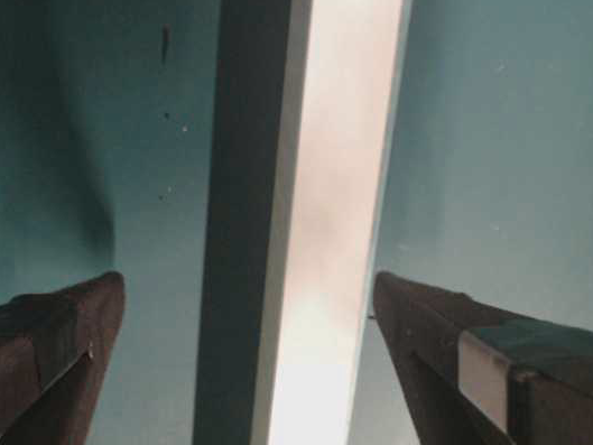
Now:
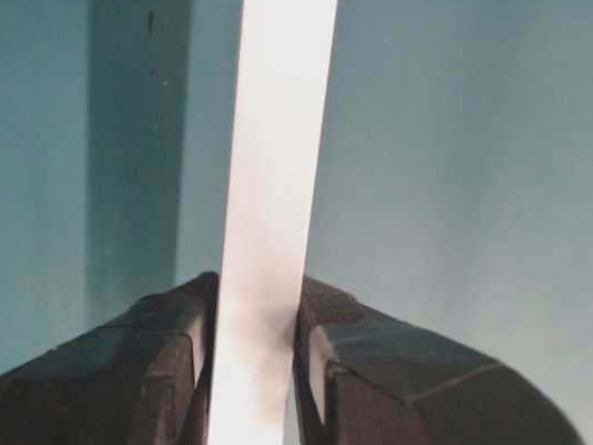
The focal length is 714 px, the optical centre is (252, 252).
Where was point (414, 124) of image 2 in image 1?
[541, 169]
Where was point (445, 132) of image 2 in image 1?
[586, 181]
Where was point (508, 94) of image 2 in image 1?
out of view
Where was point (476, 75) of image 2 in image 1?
out of view
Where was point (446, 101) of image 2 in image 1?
[590, 135]
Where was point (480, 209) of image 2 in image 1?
out of view
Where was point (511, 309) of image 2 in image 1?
out of view
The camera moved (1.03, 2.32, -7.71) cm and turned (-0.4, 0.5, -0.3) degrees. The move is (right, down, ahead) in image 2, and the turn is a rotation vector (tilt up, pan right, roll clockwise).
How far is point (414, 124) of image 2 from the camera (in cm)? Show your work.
Same point in image 1: (541, 169)
Lens distortion: small
With the camera's turn undone = (541, 169) rotated by (0.4, -0.5, 0.3) degrees = (534, 166)
Shift in x = 534 − 414 = 120 px
Pixels from centre = 534 − 252 = 282 px
Depth = (focal length × move right − pixels from centre × move ahead) ÷ shift = (714 × 1.03 − 282 × (-7.71)) ÷ 120 = (735.42 − (-2174.22)) ÷ 120 = 2909.64 ÷ 120 = 24.2 cm
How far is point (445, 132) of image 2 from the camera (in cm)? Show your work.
Same point in image 1: (586, 181)
Lens distortion: small
With the camera's turn undone = (586, 181) rotated by (0.4, -0.5, 0.3) degrees = (579, 178)
Shift in x = 579 − 445 = 134 px
Pixels from centre = 579 − 252 = 327 px
Depth = (focal length × move right − pixels from centre × move ahead) ÷ shift = (714 × 1.03 − 327 × (-7.71)) ÷ 134 = (735.42 − (-2521.17)) ÷ 134 = 3256.59 ÷ 134 = 24.3 cm
